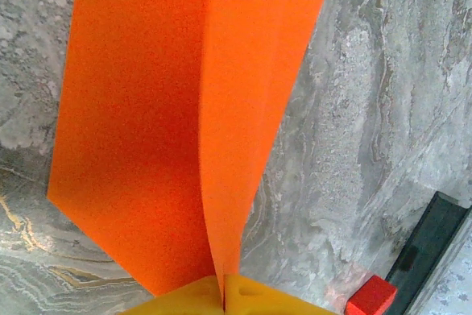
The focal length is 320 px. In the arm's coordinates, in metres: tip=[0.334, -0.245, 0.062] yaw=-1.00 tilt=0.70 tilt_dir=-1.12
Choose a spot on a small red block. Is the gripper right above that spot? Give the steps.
Small red block: at (370, 300)
Going straight down, the gripper lands at: (160, 232)
Gap right in the image ≈ 0.250 m
Gap up in the image ≈ -0.239 m
Image right, in the arm's axes = (cos(yaw), sin(yaw)) = (cos(-1.00), sin(-1.00)) = (0.540, -0.841)
Image up, in the arm's axes = (-sin(yaw), cos(yaw)) = (0.841, 0.540)
Move = gap right × image right + gap up × image up = 0.250 × (0.540, -0.841) + (-0.239) × (0.841, 0.540) = (-0.066, -0.339) m
Target = tip + move = (0.334, -0.245) + (-0.066, -0.339) = (0.268, -0.584) m
Length of the move = √((-0.066)² + (-0.339)²) = 0.345 m
Lined up (within 0.02 m)? 0.345 ≥ 0.02, so no
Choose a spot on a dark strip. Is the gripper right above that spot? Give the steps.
Dark strip: at (428, 246)
Going straight down, the gripper lands at: (160, 232)
Gap right in the image ≈ 0.377 m
Gap up in the image ≈ -0.223 m
Image right, in the arm's axes = (cos(yaw), sin(yaw)) = (cos(-1.00), sin(-1.00)) = (0.540, -0.841)
Image up, in the arm's axes = (-sin(yaw), cos(yaw)) = (0.841, 0.540)
Move = gap right × image right + gap up × image up = 0.377 × (0.540, -0.841) + (-0.223) × (0.841, 0.540) = (0.016, -0.437) m
Target = tip + move = (0.334, -0.245) + (0.016, -0.437) = (0.350, -0.682) m
Length of the move = √(0.016² + (-0.437)²) = 0.437 m
Lined up (within 0.02 m)? 0.437 ≥ 0.02, so no
